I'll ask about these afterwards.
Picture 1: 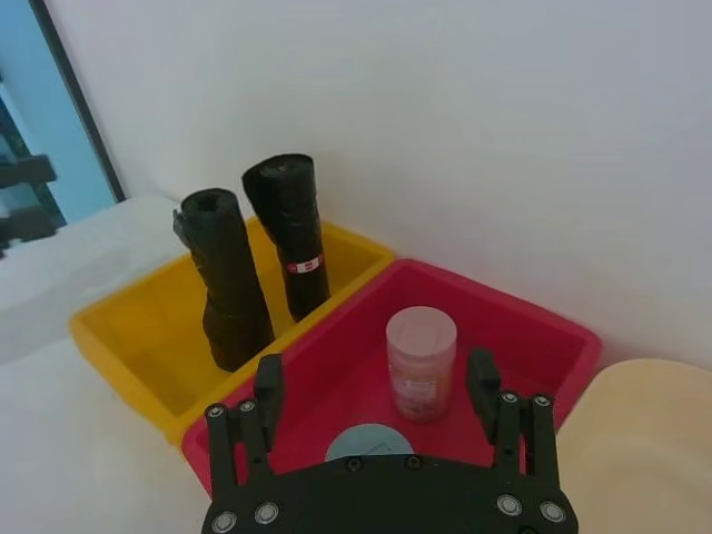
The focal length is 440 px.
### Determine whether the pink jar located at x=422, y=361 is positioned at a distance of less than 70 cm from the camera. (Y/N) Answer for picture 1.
Y.

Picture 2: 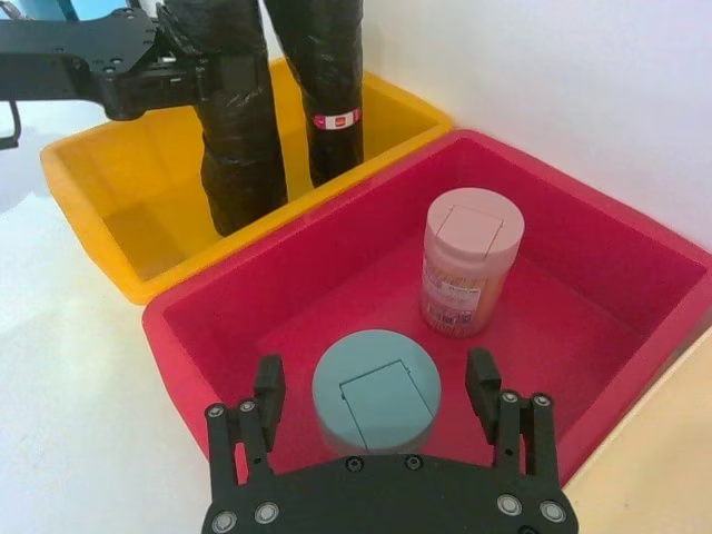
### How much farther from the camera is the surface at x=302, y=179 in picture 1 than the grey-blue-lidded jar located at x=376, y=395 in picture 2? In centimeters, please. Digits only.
19.0

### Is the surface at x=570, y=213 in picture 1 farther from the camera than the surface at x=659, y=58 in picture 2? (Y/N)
Y.

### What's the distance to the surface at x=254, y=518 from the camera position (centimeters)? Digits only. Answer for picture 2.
9.3

